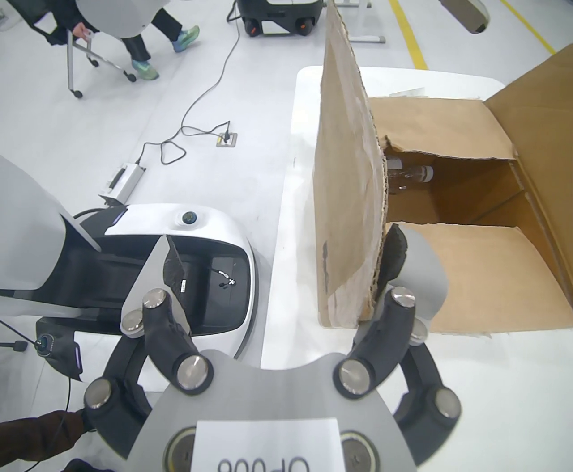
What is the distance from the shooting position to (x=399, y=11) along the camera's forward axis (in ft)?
5.752

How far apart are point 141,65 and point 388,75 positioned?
1710 mm

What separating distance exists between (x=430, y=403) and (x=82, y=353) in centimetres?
85.2

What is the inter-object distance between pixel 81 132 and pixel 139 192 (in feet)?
2.446

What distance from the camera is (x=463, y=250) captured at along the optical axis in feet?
0.717

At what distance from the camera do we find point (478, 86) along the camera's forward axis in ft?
1.723

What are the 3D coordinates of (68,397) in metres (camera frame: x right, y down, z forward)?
(-0.866, 0.690, 0.824)

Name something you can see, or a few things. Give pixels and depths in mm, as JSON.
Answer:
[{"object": "dark bottle", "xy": [410, 175], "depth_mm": 370}]

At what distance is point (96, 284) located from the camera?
0.616 m

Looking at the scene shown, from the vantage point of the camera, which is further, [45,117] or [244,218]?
[45,117]

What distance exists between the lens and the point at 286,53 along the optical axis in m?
1.591

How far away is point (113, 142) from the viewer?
130.8 cm

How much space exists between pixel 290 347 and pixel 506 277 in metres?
0.279

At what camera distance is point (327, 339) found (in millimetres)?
325

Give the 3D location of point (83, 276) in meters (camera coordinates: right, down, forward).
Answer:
(-0.563, 0.132, 0.612)

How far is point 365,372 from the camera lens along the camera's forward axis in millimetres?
57

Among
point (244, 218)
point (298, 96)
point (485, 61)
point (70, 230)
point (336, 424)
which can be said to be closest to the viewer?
point (336, 424)

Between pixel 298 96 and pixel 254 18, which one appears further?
pixel 254 18
